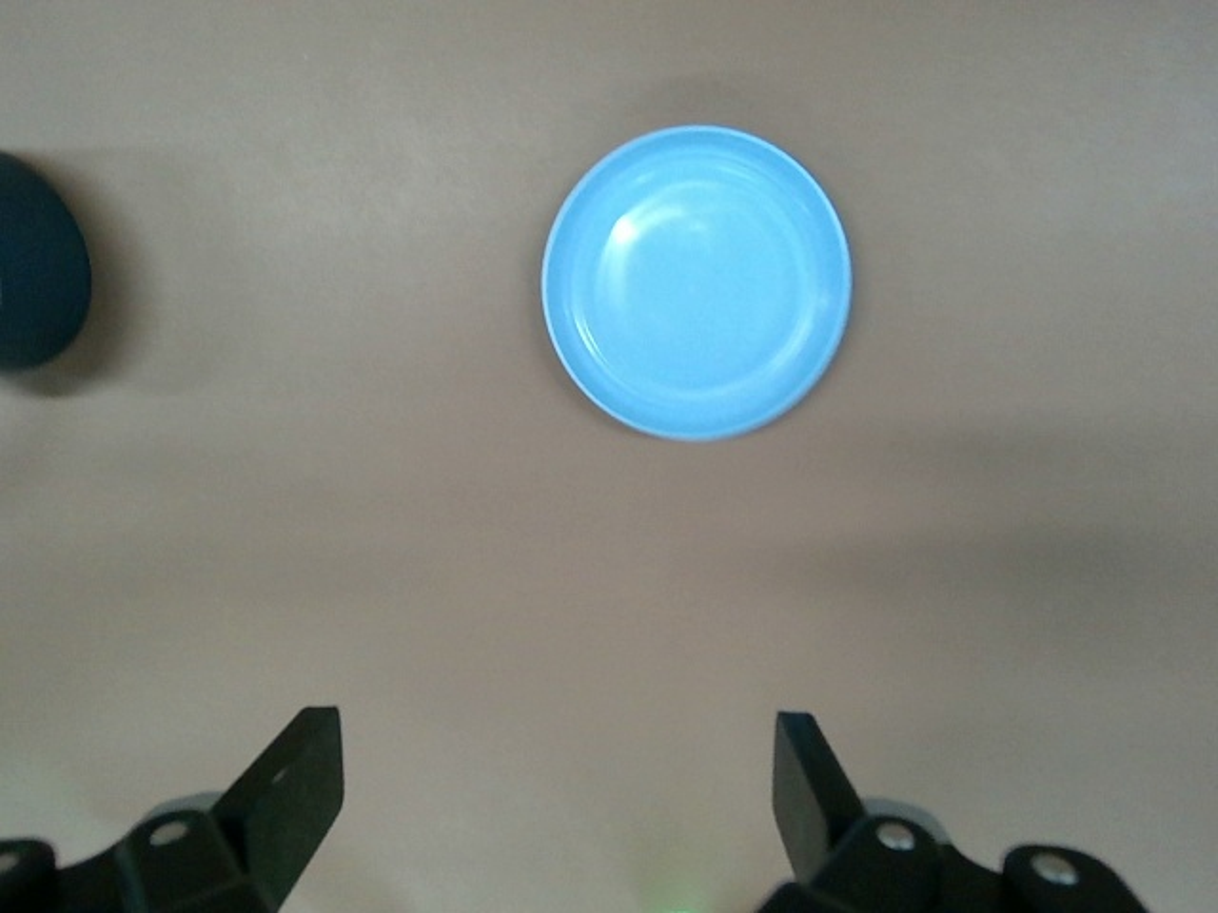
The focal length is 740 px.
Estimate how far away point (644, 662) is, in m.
0.574
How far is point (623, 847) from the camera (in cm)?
61.5
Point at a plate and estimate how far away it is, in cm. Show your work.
Pixel: (695, 271)
Edges: (696, 126), (696, 438)
Apparent size = 438 - 126 = 312 px
Physical size ≈ 20.3 cm
Depth = focal length * physical size / apparent size = 740 * 20.3 / 312 = 48.1 cm
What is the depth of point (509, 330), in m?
0.524
